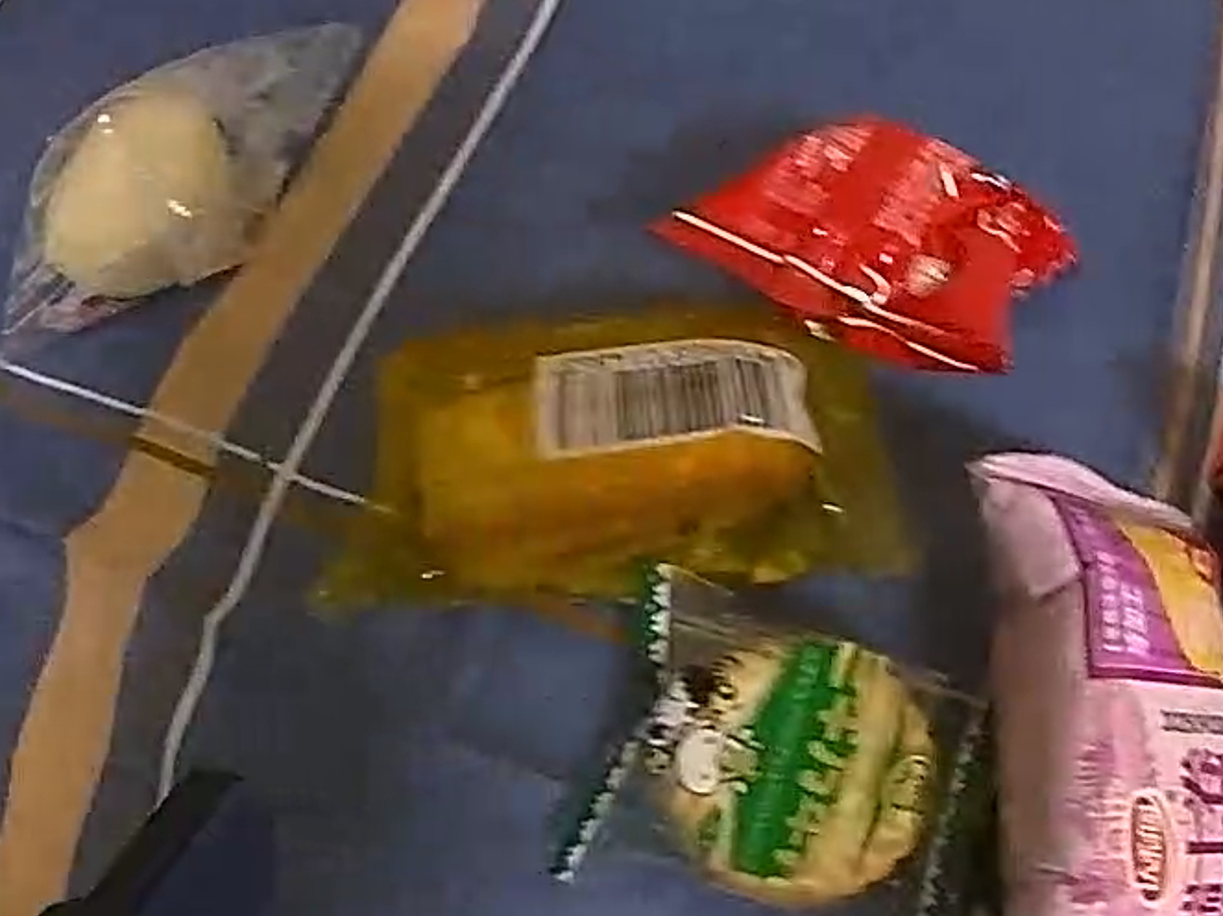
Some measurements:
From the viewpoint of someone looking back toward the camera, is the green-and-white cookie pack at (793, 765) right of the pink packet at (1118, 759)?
yes
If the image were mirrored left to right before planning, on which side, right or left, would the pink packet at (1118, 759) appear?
left
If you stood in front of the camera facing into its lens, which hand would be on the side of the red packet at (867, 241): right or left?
left
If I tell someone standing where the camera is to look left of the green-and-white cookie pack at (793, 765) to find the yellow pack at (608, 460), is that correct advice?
yes
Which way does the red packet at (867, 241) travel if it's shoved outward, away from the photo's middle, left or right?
right
